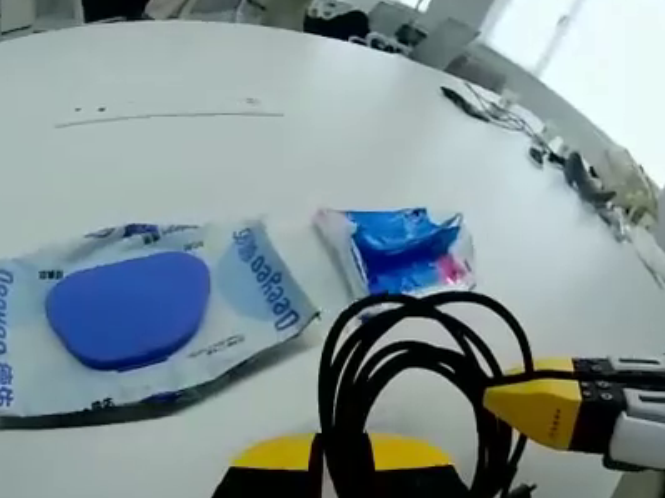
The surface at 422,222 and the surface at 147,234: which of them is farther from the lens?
surface at 422,222
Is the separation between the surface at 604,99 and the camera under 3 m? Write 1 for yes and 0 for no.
1
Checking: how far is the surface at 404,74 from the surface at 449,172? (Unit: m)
0.548
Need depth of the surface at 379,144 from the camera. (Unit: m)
0.472
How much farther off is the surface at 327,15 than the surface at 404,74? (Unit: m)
1.292
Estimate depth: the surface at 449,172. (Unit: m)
0.491
